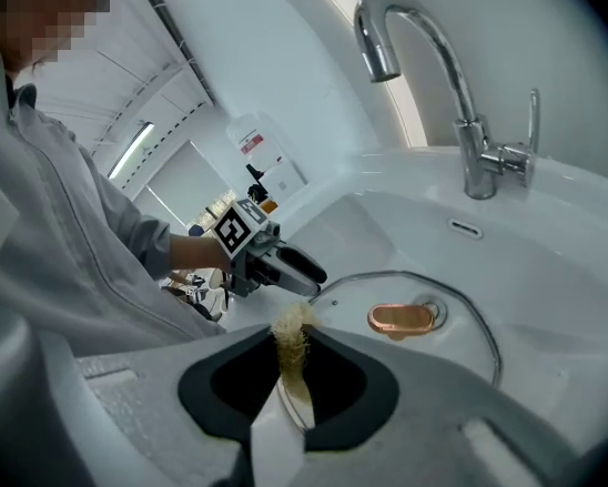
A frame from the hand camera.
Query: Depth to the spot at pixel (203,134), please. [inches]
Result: Close to 119.9 in.
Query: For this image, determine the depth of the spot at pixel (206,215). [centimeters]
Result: I'd say 362.1 cm.
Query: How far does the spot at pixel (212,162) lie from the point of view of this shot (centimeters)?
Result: It's 330.5 cm away.
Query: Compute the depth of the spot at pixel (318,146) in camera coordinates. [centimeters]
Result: I'd estimate 67.8 cm.
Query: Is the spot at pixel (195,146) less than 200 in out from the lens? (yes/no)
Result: yes
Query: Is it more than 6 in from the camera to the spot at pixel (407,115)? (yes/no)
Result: yes
